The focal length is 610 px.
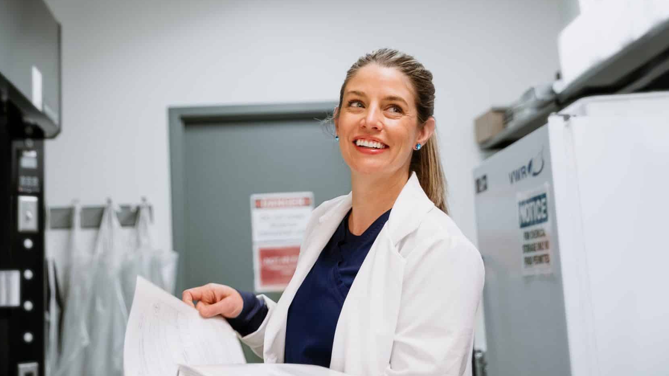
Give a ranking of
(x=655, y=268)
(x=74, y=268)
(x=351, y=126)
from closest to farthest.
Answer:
(x=351, y=126), (x=655, y=268), (x=74, y=268)

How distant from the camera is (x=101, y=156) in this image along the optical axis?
293cm

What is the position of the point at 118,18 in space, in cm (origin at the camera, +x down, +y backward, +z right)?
(-84, -301, -107)

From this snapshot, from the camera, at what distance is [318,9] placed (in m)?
3.07

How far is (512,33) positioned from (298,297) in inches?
95.1

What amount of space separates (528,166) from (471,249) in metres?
0.80

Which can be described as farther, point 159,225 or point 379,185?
point 159,225

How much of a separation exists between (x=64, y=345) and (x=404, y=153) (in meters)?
2.14

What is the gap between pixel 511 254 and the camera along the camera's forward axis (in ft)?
5.80

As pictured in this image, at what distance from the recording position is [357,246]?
1111 millimetres

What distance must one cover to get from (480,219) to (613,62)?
637 mm

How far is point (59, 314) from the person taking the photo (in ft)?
8.91

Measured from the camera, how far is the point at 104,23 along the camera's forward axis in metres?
3.00

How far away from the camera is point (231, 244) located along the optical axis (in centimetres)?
296

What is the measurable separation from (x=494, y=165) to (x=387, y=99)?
958mm

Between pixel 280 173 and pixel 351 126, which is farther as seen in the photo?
pixel 280 173

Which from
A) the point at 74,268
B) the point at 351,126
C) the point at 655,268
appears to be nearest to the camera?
the point at 351,126

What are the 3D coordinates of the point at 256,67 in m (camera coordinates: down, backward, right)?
(-0.60, -3.02, -0.38)

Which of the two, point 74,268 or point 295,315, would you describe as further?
point 74,268

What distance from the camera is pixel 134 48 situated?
3006mm

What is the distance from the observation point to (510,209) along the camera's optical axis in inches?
69.9

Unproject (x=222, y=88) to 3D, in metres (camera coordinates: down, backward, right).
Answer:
(-0.49, -3.00, -0.55)

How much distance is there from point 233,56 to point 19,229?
151cm
